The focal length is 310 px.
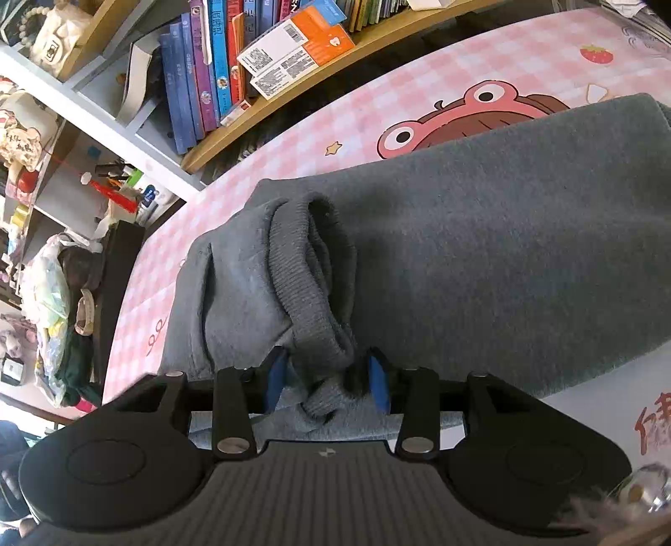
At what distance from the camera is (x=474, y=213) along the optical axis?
0.14 metres

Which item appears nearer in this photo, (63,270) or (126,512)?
(126,512)

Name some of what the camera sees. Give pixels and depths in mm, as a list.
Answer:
- frog cartoon (461, 121): 209 mm
- garment (504, 234): 127 mm

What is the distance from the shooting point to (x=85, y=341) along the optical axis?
486mm

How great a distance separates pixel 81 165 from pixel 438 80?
0.89 metres

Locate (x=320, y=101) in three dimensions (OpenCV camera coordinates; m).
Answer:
(-0.009, -0.288, 0.449)

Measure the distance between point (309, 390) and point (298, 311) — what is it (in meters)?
0.03

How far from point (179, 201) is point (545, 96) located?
660 mm

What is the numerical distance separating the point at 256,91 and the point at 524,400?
484 mm

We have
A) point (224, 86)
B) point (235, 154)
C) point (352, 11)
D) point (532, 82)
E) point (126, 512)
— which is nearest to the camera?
point (126, 512)

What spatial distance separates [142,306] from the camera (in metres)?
0.42

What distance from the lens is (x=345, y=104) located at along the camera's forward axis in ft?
1.05

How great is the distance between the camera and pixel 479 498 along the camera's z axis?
39 millimetres

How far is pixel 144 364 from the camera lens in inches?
13.53

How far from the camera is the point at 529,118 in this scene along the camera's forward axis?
172 millimetres

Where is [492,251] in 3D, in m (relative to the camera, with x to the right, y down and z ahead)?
(0.076, -0.013, 0.128)

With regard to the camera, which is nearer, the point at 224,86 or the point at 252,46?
the point at 252,46

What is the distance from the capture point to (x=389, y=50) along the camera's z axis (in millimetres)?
402
